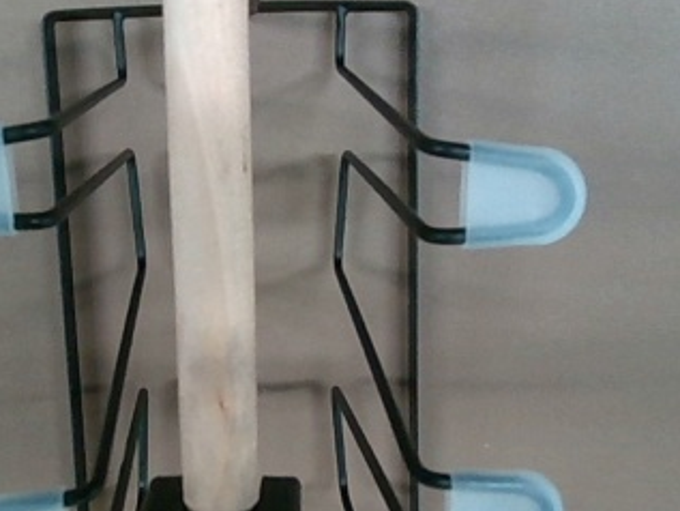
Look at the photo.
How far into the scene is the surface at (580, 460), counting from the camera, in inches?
around 13.6 inches
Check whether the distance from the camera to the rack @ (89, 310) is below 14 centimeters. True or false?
false
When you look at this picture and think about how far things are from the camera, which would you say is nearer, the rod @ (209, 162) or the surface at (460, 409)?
the rod @ (209, 162)
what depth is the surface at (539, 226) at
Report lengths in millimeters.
around 172 millimeters
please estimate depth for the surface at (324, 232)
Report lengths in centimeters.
around 31.4 centimeters
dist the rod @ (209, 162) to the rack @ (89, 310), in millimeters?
around 202 millimeters
